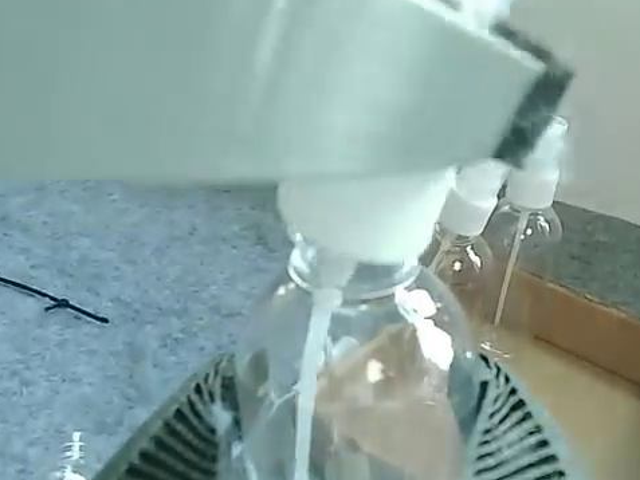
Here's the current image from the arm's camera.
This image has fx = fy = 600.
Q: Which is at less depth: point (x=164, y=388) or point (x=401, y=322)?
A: The closer one is point (x=401, y=322).
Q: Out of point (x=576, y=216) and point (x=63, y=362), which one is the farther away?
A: Point (x=576, y=216) is further away.
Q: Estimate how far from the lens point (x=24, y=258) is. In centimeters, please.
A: It's roughly 40.7 centimeters from the lens.
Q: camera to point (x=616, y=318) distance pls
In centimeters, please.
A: It's roughly 31.0 centimeters from the lens.
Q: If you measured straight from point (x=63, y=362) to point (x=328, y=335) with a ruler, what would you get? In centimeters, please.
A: About 27.9 centimeters, straight-line.
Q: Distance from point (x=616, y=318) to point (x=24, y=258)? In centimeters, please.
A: roughly 35.9 centimeters
